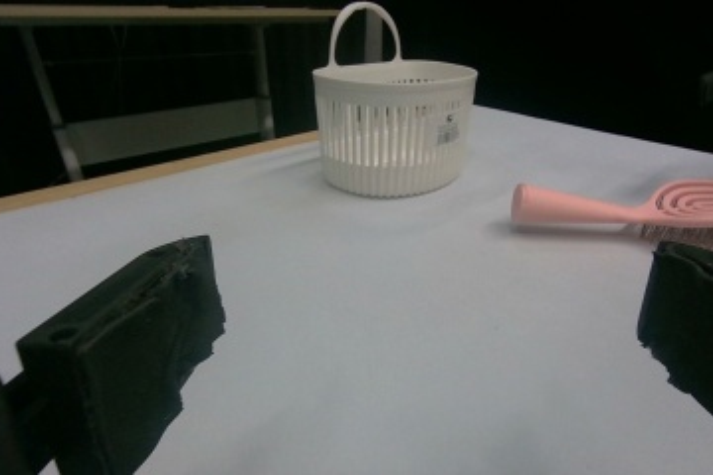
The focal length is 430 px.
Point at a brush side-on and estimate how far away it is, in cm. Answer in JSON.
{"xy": [664, 210], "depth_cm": 32.3}
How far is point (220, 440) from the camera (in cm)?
17.5
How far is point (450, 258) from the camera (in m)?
0.305
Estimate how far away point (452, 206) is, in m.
0.380
